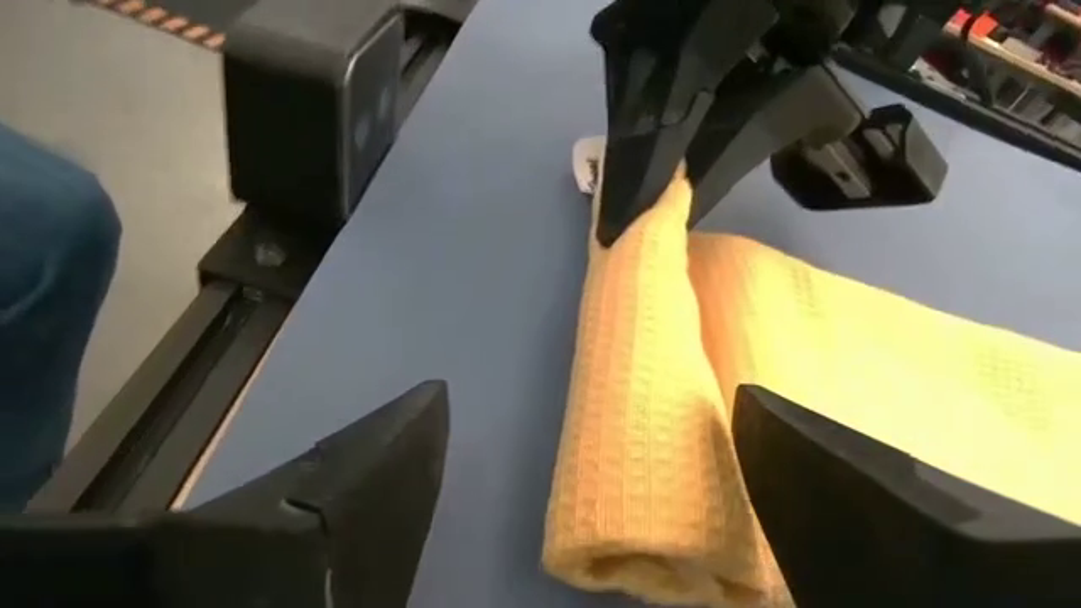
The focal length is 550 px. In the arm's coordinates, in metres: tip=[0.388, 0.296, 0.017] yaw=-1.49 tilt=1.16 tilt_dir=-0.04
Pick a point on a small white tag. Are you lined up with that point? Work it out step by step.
Small white tag: pixel (586, 152)
Going straight down, the gripper lands at: (585, 414)
Gap right in the image ≈ 0.010 m
Gap up in the image ≈ 0.123 m
Image right, in the arm's axes = (cos(yaw), sin(yaw)) = (cos(-1.49), sin(-1.49)) = (0.081, -0.997)
Image up, in the arm's axes = (-sin(yaw), cos(yaw)) = (0.997, 0.081)
Move = gap right · image right + gap up · image up = 0.010 · (0.081, -0.997) + 0.123 · (0.997, 0.081) = (0.123, 0.000) m
Target = tip + move = (0.388, 0.296) + (0.123, 0.000) = (0.511, 0.296) m
Length of the move = √(0.123² + 0.000²) = 0.123 m
Lined up (within 0.02 m)? 0.123 ≥ 0.02, so no
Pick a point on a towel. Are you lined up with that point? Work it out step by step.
Towel: pixel (711, 318)
Going straight down, the gripper lands at: (585, 414)
Gap right in the image ≈ 0.051 m
Gap up in the image ≈ 0.055 m
Image right, in the arm's axes = (cos(yaw), sin(yaw)) = (cos(-1.49), sin(-1.49)) = (0.081, -0.997)
Image up, in the arm's axes = (-sin(yaw), cos(yaw)) = (0.997, 0.081)
Move = gap right · image right + gap up · image up = 0.051 · (0.081, -0.997) + 0.055 · (0.997, 0.081) = (0.059, -0.046) m
Target = tip + move = (0.388, 0.296) + (0.059, -0.046) = (0.447, 0.250) m
Length of the move = √(0.059² + (-0.046)²) = 0.075 m
Lined up (within 0.02 m)? 0.075 ≥ 0.02, so no
